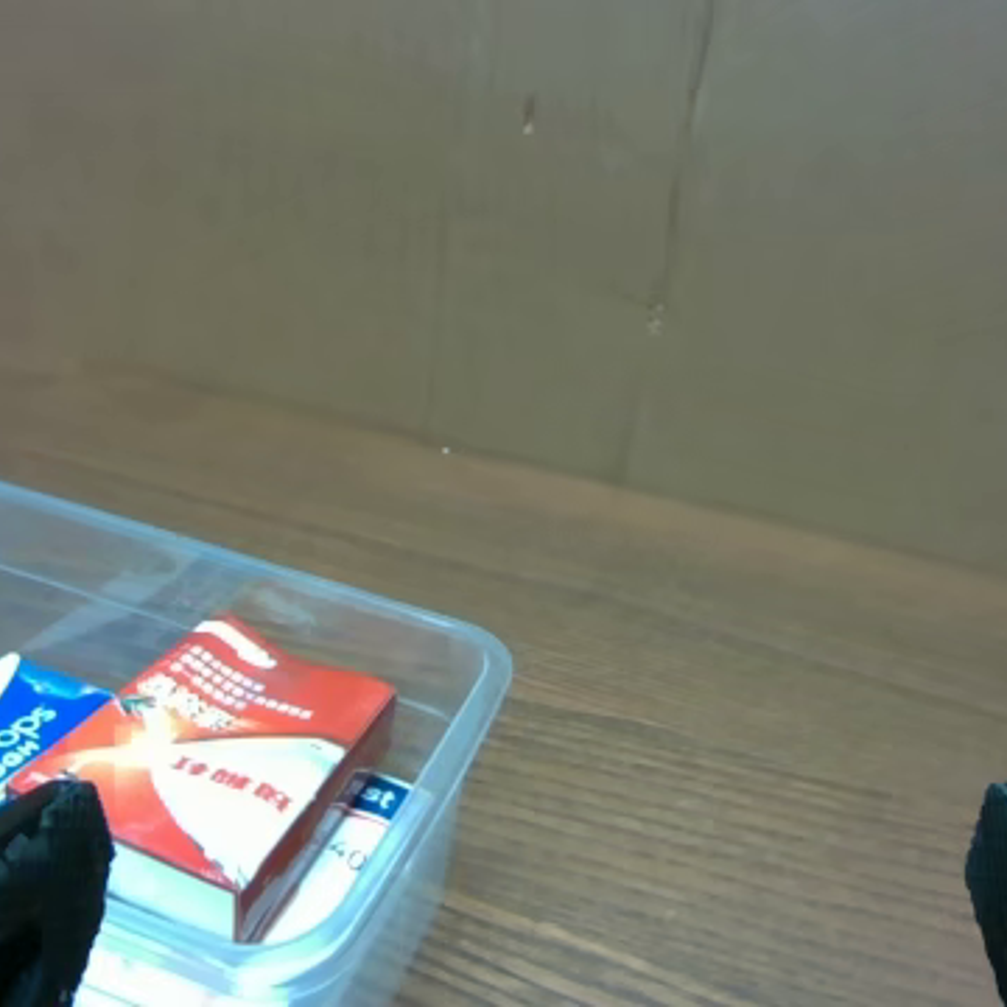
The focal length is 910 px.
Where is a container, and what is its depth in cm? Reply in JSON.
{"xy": [15, 572], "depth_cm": 33.7}
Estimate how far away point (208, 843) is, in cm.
22.6
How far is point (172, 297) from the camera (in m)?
0.694
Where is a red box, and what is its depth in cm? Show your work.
Position in the image: (233, 745)
Opposite edges: (119, 699), (326, 841)
Size in pixels = √((326 - 119)² + (841 - 699)²) = 251 px
True size ≈ 7.3 cm
Depth = focal length × true size / size in pixels = 910 × 7.3 / 251 = 26.5 cm
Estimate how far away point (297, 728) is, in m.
0.268
